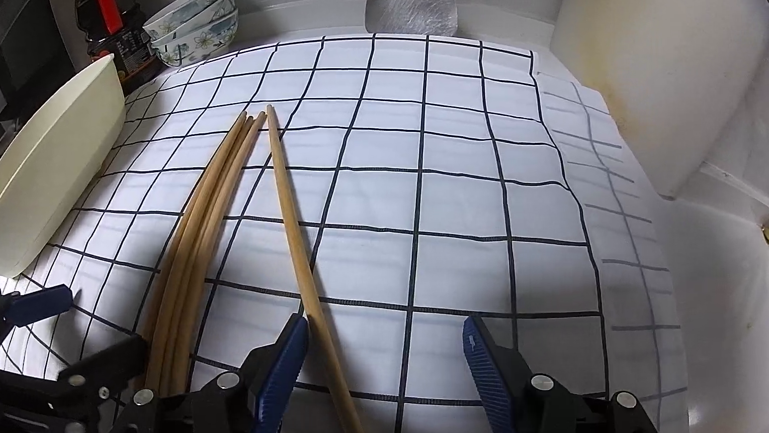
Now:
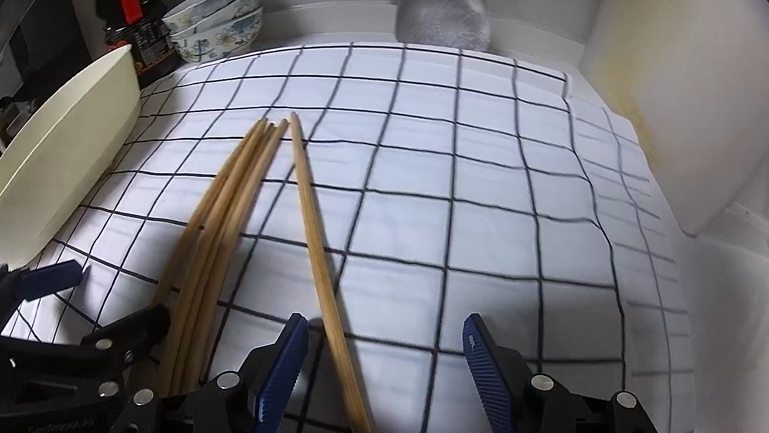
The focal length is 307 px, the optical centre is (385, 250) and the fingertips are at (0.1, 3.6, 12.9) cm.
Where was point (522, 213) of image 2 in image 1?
[489, 179]
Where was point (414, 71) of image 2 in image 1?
[383, 59]
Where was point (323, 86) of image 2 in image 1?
[298, 79]
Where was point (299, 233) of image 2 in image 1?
[277, 211]
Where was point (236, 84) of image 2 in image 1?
[216, 83]
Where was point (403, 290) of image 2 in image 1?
[376, 255]
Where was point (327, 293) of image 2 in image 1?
[304, 262]
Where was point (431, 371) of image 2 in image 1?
[407, 328]
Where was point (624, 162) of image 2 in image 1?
[594, 131]
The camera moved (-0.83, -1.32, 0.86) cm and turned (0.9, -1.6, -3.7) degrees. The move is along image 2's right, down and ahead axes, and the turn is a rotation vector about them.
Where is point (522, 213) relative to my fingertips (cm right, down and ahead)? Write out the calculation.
Match in image 1: (489, 179)
Lens distortion: too large to triangulate
Depth by eye: about 15.3 cm
Right of the camera: about 7.4 cm
Down from the camera: about -2.0 cm
Offset = (right, down, depth) - fingertips = (7.4, -2.0, 15.3) - (0.1, 3.6, 12.9) = (7.3, -5.6, 2.4) cm
Is that point where the fingertips would close? no
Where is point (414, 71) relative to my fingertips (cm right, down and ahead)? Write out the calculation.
Match in image 1: (383, 59)
Lens distortion: too large to triangulate
Depth by eye: about 21.7 cm
Right of the camera: about 2.3 cm
Down from the camera: about -14.4 cm
Offset = (right, down, depth) - fingertips = (2.3, -14.4, 21.7) - (0.1, 3.6, 12.9) = (2.2, -18.0, 8.8) cm
Is that point where the fingertips would close? no
